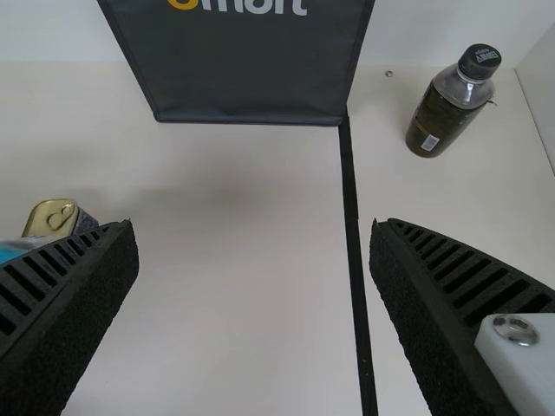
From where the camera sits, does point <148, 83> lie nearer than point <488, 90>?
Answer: no
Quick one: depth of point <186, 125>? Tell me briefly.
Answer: Estimated at 53.8 cm.
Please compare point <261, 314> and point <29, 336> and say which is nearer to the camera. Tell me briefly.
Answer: Point <29, 336>, I think.
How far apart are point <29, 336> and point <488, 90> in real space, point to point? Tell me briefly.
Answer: ~47.9 cm
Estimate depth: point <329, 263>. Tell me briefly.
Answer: I'd estimate 44.3 cm.
